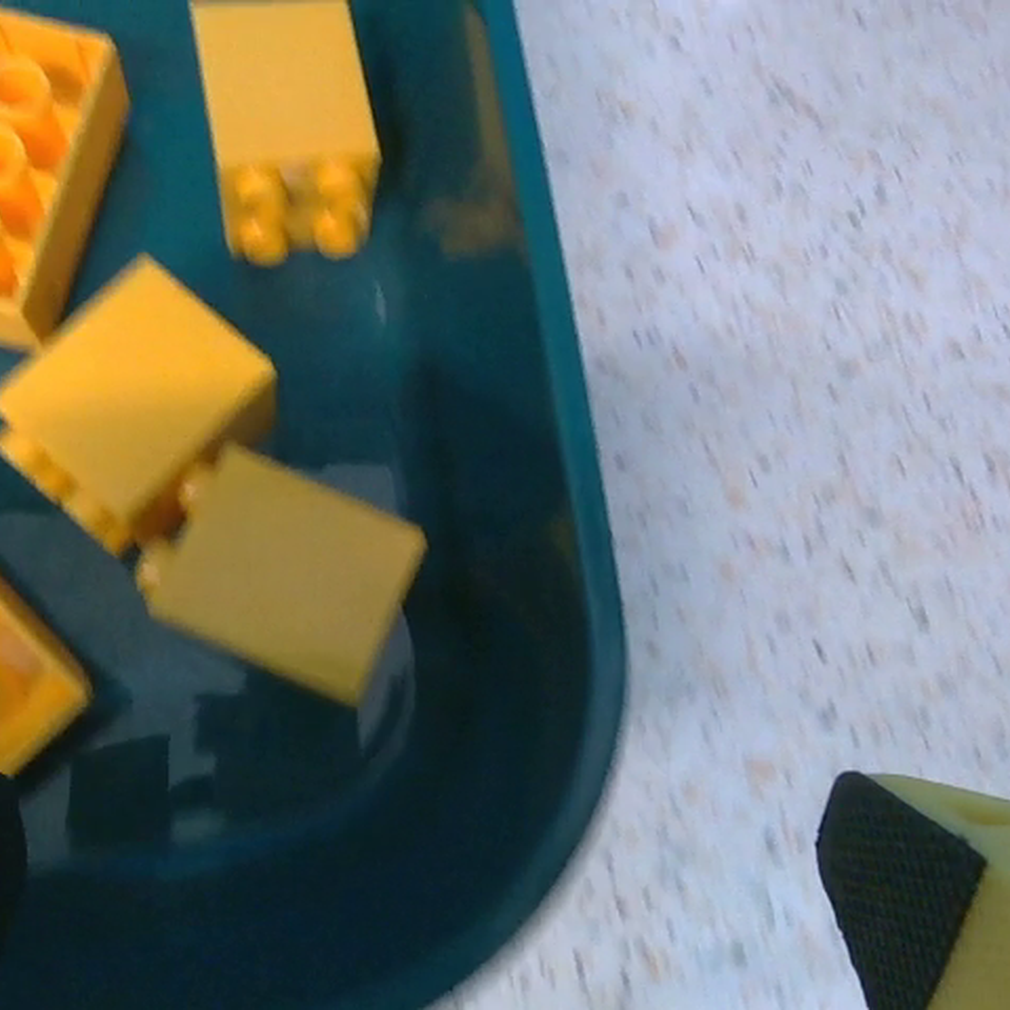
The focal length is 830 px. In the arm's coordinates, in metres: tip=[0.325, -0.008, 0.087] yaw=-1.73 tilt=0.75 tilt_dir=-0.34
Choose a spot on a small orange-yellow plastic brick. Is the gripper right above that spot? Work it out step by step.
Small orange-yellow plastic brick: pixel (287, 95)
Going straight down, the gripper lands at: (362, 790)
Offset right in the image ≈ -0.020 m
Offset up in the image ≈ 0.131 m
Image right, in the arm's axes = (cos(yaw), sin(yaw)) = (cos(-1.73), sin(-1.73)) = (-0.159, -0.987)
Image up, in the arm's axes = (-sin(yaw), cos(yaw)) = (0.987, -0.159)
Move = offset right × image right + offset up × image up = -0.020 × (-0.159, -0.987) + 0.131 × (0.987, -0.159) = (0.132, -0.001) m
Target = tip + move = (0.325, -0.008) + (0.132, -0.001) = (0.457, -0.009) m
Length of the move = √(0.132² + (-0.001)²) = 0.132 m
Lined up (within 0.02 m)? 0.132 ≥ 0.02, so no
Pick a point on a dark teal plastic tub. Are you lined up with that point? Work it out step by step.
Dark teal plastic tub: pixel (245, 846)
Going straight down, the gripper lands at: (362, 790)
Offset right in the image ≈ -0.023 m
Offset up in the image ≈ -0.010 m
Image right, in the arm's axes = (cos(yaw), sin(yaw)) = (cos(-1.73), sin(-1.73)) = (-0.159, -0.987)
Image up, in the arm's axes = (-sin(yaw), cos(yaw)) = (0.987, -0.159)
Move = offset right × image right + offset up × image up = -0.023 × (-0.159, -0.987) + (-0.010) × (0.987, -0.159) = (-0.006, 0.024) m
Target = tip + move = (0.325, -0.008) + (-0.006, 0.024) = (0.319, 0.016) m
Length of the move = √((-0.006)² + 0.024²) = 0.025 m
Lined up (within 0.02 m)? 0.025 ≥ 0.02, so no
